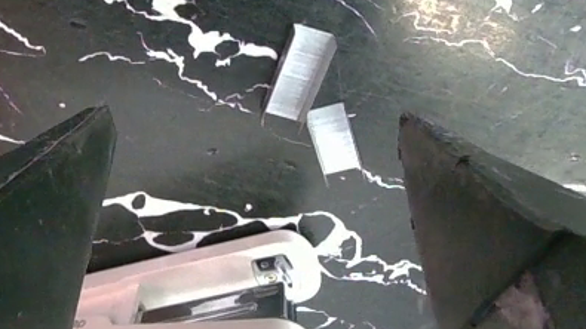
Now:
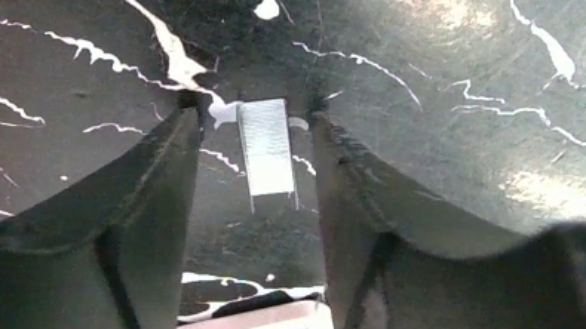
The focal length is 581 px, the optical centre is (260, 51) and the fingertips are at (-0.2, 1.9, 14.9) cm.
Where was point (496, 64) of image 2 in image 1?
out of view
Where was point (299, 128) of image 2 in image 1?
[268, 57]
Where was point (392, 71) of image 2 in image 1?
[348, 3]
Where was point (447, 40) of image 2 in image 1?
out of view
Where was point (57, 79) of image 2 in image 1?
[56, 10]
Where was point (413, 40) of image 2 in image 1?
out of view
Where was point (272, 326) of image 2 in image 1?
[249, 252]
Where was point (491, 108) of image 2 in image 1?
[440, 39]
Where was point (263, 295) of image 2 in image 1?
[242, 225]
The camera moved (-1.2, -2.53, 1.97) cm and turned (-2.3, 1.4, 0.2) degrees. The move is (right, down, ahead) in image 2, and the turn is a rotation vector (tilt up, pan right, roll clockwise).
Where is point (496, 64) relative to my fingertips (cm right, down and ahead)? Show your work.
Same point in image 1: out of view, so can't triangulate
Estimated depth ≈ 14.4 cm
Right of the camera = (x - centre x) · depth / focal length = (496 - 260) · 14.4 / 581 = 5.8 cm
Down from the camera = (y - centre y) · depth / focal length = (64 - 51) · 14.4 / 581 = 0.3 cm
From the fingertips = (right, down, depth) - fingertips = (5.8, 0.3, 14.4) - (-0.2, 1.9, 14.9) = (6.0, -1.6, -0.5) cm
Between the fingers? no
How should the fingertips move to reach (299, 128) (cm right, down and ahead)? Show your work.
Same point in image 1: (268, 57)
Lens distortion: small
Corrected for the turn = (268, 57) rotated by (2.3, -1.4, -0.2) degrees = (254, 34)
Parallax in y = 34 - 128 = -94 px
Pixels from centre = 34 - 51 = -17 px
Depth = (focal length · move down - pixels from centre · move ahead) / parallax = (581 · (-2.53) - (-17) · 1.97) / (-94) = (-1469.93 - (-33.49)) / (-94) = -1436.44 / (-94) = 15.3 cm
Right of the camera = (x - centre x) · depth / focal length = (299 - 260) · 15.3 / 581 = 1.0 cm
Down from the camera = (y - centre y) · depth / focal length = (128 - 51) · 15.3 / 581 = 2.0 cm
From the fingertips = (right, down, depth) - fingertips = (1.0, 2.0, 15.3) - (-0.2, 1.9, 14.9) = (1.2, 0.1, 0.4) cm
Between the fingers? yes
